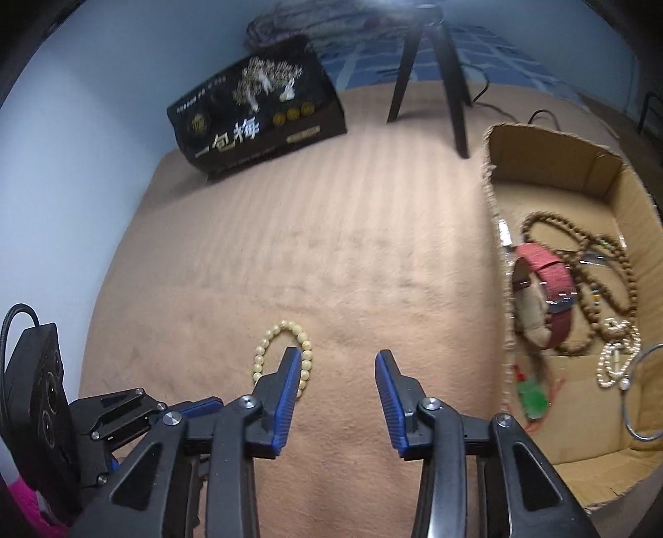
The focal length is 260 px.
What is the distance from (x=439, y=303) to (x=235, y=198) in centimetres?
28.6

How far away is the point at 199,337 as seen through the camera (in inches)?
9.25

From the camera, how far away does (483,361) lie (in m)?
0.145

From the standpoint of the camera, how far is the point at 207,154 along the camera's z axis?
0.306 m

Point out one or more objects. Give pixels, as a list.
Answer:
- brown cardboard box (551,165)
- blue checked mat (476,54)
- black tripod (449,76)

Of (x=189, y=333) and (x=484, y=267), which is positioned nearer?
(x=484, y=267)

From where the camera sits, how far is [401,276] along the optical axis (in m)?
0.191

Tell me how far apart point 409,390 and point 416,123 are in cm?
32.2

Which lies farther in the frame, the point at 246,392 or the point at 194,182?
the point at 194,182

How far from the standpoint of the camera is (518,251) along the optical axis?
0.402 feet

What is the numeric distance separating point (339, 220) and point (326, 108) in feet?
0.540

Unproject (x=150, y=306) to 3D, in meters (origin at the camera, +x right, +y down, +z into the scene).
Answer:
(-0.255, 0.026, 0.289)

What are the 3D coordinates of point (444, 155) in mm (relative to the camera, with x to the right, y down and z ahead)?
(121, -144, 232)

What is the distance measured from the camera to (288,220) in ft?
0.846

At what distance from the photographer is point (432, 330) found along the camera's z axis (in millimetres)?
167

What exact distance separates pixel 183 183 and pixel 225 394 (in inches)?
16.34

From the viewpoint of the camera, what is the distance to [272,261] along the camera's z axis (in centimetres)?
24.1

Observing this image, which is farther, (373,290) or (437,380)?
(373,290)
